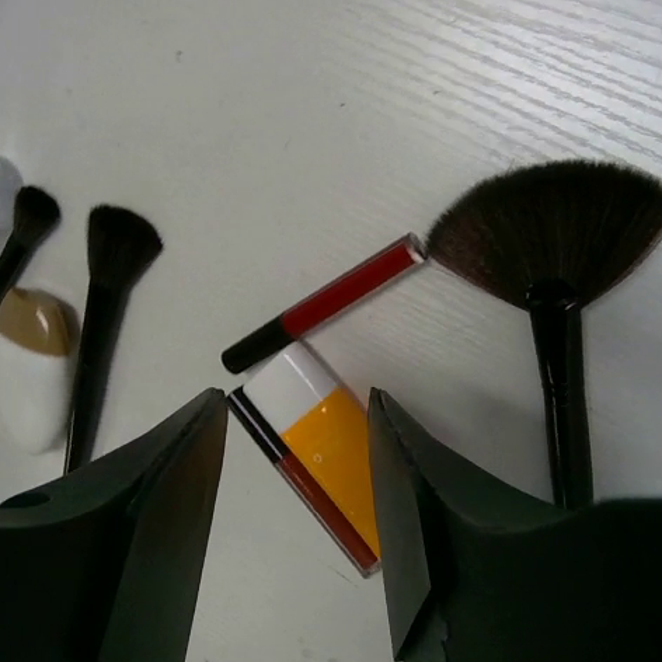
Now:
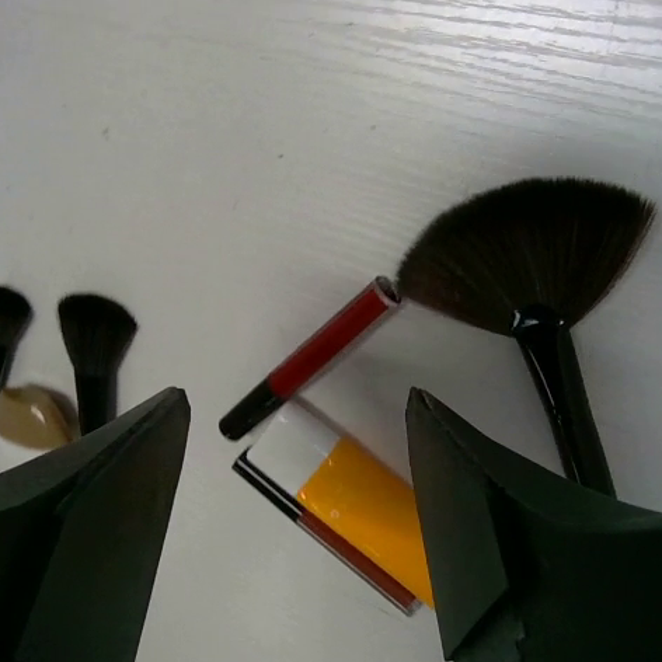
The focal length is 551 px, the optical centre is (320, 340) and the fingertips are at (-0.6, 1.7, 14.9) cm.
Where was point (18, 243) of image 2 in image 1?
[64, 147]
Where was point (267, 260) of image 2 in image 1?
[306, 202]
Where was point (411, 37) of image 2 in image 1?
[489, 14]
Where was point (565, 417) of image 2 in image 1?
[560, 395]
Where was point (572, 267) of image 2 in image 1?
[597, 245]
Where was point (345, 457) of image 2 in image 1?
[338, 405]
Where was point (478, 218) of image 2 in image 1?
[518, 190]
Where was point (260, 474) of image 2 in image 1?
[250, 411]
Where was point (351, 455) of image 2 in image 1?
[344, 403]
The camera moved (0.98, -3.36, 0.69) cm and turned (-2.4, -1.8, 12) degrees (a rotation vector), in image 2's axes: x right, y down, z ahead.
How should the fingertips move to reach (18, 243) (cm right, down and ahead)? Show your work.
In image 1: (64, 147)
Lens distortion: small
Without the rotation = (64, 147) rotated by (2.4, 1.8, -12) degrees = (45, 180)
Shift in y = 180 - 243 = -63 px
Pixels from centre = 180 - 340 = -160 px
Depth = (focal length * move down - pixels from centre * move ahead) / shift = (551 * (-3.36) - (-160) * 0.69) / (-63) = (-1851.36 - (-110.4)) / (-63) = -1740.96 / (-63) = 27.6 cm
Right of the camera: about -15.3 cm
Down from the camera: about -4.9 cm
From the fingertips = (right, down, depth) - fingertips = (-15.3, -4.9, 27.6) - (-0.6, 1.7, 14.9) = (-14.7, -6.6, 12.7) cm
Between the fingers? no
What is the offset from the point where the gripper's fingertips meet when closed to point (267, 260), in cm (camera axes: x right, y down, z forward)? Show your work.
In image 1: (306, 202)
Lens distortion: small
Without the rotation = (306, 202) rotated by (2.4, 1.8, -12) degrees = (292, 182)
Shift in y = 182 - 260 = -78 px
Pixels from centre = 182 - 340 = -158 px
Depth = (focal length * move down - pixels from centre * move ahead) / shift = (551 * (-3.36) - (-158) * 0.69) / (-78) = (-1851.36 - (-109.02)) / (-78) = -1742.34 / (-78) = 22.3 cm
Right of the camera = (x - centre x) * depth / focal length = (267 - 320) * 22.3 / 551 = -2.1 cm
Down from the camera = (y - centre y) * depth / focal length = (260 - 340) * 22.3 / 551 = -3.2 cm
From the fingertips = (right, down, depth) - fingertips = (-2.1, -3.2, 22.3) - (-0.6, 1.7, 14.9) = (-1.5, -4.9, 7.4) cm
Between the fingers? no
